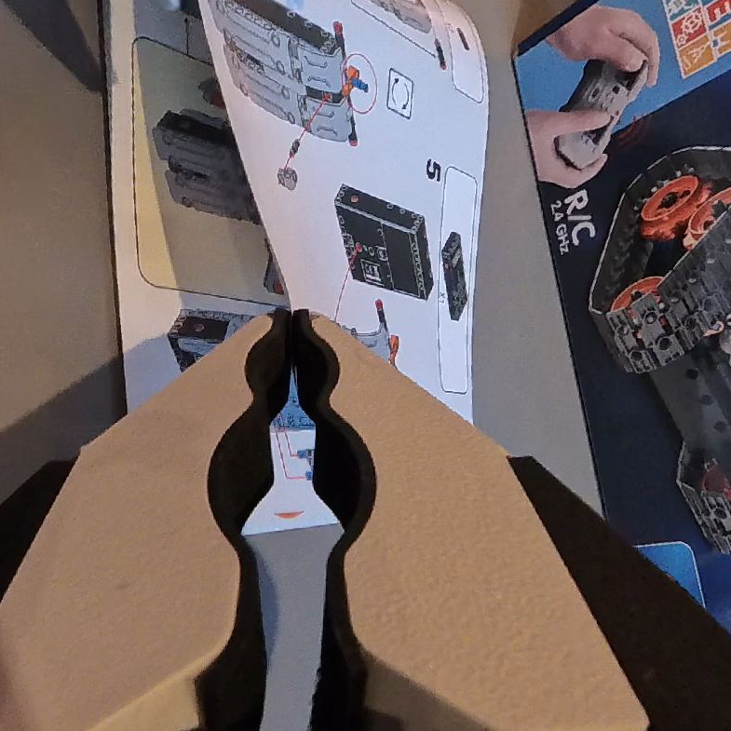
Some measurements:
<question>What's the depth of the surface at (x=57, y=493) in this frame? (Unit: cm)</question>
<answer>approx. 8.7 cm</answer>
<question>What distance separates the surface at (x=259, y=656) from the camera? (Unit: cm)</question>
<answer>approx. 8.0 cm</answer>
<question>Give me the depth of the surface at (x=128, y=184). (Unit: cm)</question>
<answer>approx. 17.7 cm</answer>
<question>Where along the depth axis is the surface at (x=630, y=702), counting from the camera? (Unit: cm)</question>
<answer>approx. 6.8 cm</answer>
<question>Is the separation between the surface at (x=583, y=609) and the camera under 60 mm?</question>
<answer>no</answer>
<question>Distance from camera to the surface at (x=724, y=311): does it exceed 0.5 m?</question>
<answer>no</answer>
